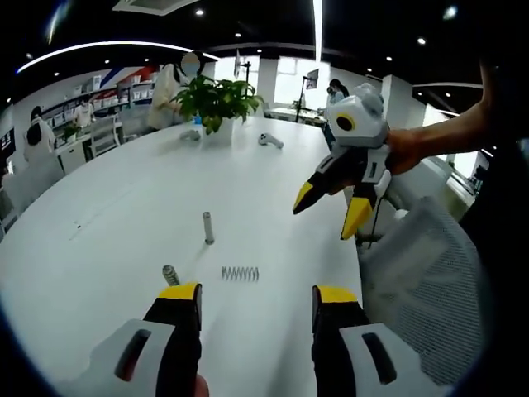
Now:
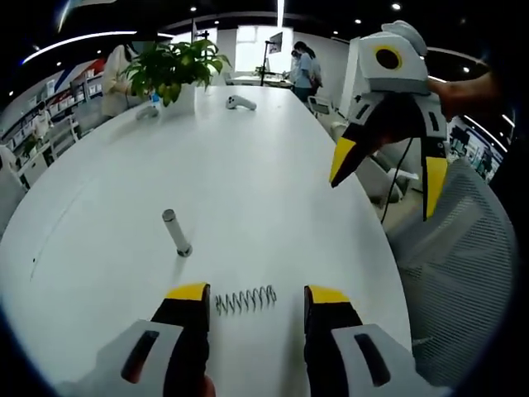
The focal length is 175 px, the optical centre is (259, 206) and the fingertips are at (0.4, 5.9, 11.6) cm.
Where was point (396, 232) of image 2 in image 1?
[366, 255]
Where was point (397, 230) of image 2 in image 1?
[368, 254]
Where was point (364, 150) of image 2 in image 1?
[323, 192]
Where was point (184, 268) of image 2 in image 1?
[206, 253]
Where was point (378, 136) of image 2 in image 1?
[339, 181]
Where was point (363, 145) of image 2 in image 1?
[321, 188]
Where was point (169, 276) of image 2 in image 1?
[192, 257]
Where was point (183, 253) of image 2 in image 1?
[208, 242]
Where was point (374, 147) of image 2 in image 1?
[334, 189]
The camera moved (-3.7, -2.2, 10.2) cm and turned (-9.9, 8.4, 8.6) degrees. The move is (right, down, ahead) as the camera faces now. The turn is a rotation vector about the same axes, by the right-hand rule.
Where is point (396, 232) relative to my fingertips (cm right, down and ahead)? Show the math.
In image 1: (366, 255)
Lens distortion: too large to triangulate
Depth ≈ 19.1 cm
Right of the camera ≈ 19.5 cm
Down from the camera ≈ 3.8 cm
Offset = (right, down, depth) − fingertips = (19.5, 3.8, 19.1) − (0.4, 5.9, 11.6) = (19.1, -2.1, 7.5) cm
Between the fingers? no
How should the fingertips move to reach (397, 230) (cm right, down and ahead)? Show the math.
In image 1: (368, 254)
Lens distortion: too large to triangulate
Depth ≈ 19.1 cm
Right of the camera ≈ 19.6 cm
Down from the camera ≈ 3.4 cm
Offset = (right, down, depth) − fingertips = (19.6, 3.4, 19.1) − (0.4, 5.9, 11.6) = (19.2, -2.5, 7.5) cm
Between the fingers? no
